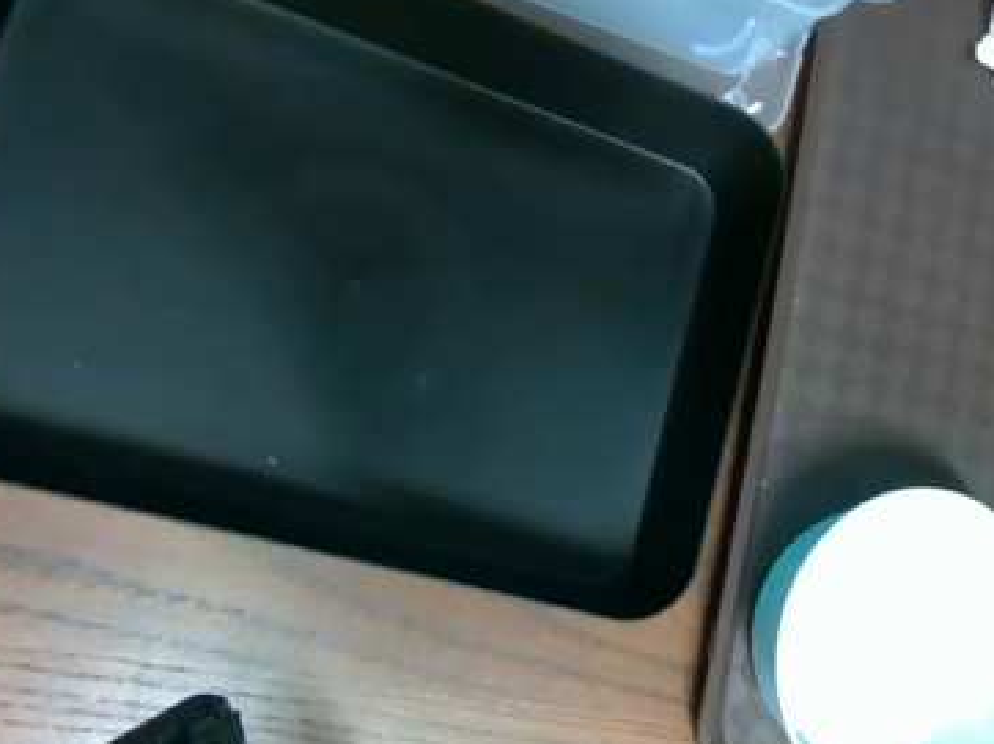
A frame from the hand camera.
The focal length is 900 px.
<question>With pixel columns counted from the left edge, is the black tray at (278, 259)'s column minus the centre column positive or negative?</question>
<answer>Negative</answer>
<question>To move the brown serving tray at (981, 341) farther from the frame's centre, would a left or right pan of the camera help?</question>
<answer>Left</answer>
